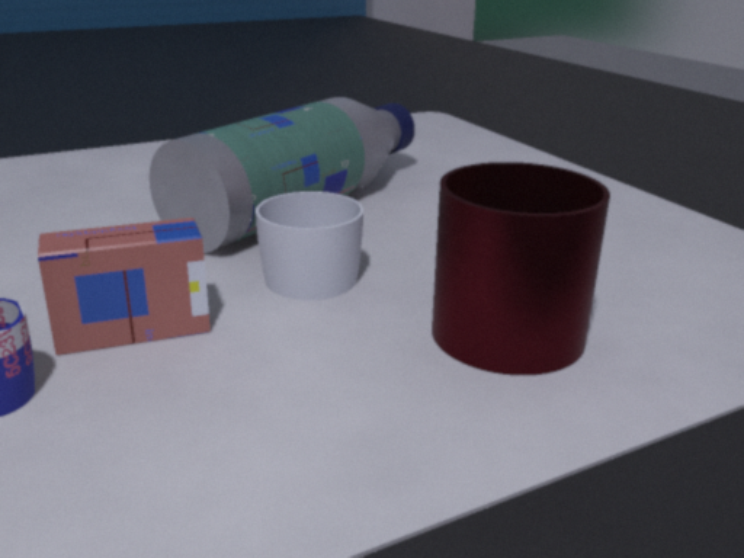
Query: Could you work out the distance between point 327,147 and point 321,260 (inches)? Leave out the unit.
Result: 4
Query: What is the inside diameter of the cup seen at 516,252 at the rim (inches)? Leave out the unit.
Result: 2
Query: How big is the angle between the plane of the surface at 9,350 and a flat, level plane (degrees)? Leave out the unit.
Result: 89
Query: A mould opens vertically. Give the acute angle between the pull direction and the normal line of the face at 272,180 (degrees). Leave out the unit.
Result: 77
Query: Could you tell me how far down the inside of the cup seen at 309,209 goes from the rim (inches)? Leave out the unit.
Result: 1
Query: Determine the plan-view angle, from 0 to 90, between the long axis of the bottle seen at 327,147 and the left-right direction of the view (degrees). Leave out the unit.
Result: 54
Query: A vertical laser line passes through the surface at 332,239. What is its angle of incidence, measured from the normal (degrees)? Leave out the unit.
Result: 88
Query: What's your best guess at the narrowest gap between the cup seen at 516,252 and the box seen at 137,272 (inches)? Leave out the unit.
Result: 3
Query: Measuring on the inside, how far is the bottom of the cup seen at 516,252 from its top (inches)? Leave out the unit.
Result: 2
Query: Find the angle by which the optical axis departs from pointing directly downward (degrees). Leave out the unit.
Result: 65
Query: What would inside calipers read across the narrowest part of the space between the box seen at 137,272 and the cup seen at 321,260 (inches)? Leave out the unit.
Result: 1
